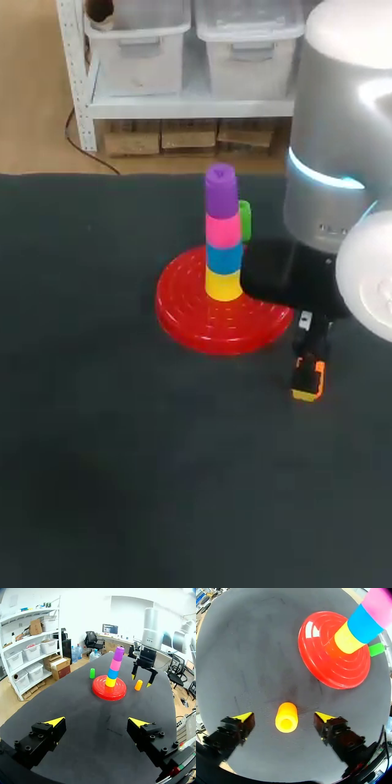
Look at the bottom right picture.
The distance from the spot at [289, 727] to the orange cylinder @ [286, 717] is 1.4 cm.
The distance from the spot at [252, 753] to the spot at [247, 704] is 14.6 cm.
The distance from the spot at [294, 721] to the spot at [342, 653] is 13.1 cm.
